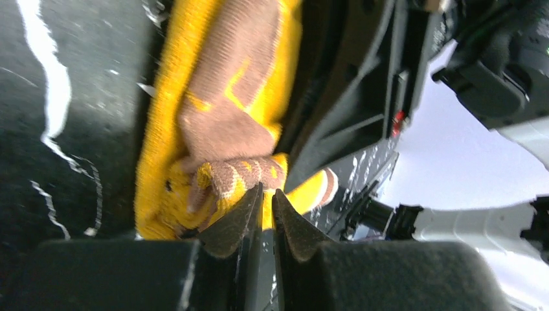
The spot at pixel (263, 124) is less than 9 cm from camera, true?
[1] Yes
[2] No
2
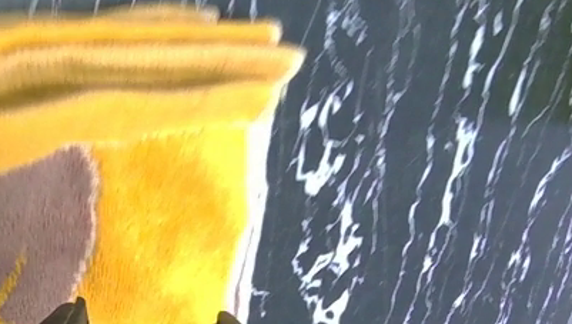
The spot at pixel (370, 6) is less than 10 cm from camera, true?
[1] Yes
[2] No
2
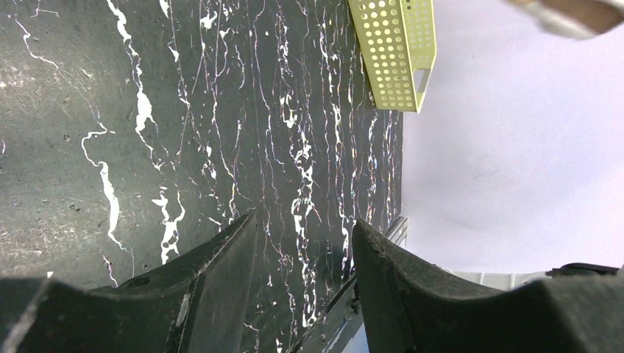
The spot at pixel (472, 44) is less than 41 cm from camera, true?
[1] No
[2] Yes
1
